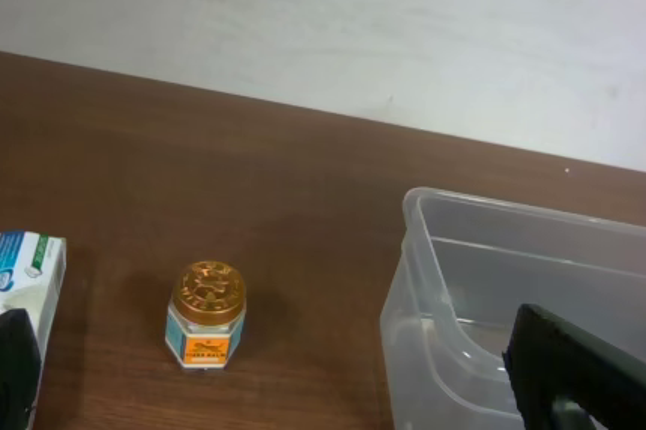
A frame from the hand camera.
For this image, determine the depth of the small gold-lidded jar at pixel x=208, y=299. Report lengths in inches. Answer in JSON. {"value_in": 10.1}
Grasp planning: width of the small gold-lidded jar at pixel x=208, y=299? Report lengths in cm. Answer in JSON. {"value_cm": 4.1}
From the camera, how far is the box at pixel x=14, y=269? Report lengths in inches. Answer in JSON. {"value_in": 10.8}
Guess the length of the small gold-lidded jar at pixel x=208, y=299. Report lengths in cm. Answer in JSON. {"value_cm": 5.9}
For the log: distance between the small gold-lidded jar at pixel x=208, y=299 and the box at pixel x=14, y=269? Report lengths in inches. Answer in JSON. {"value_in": 4.5}
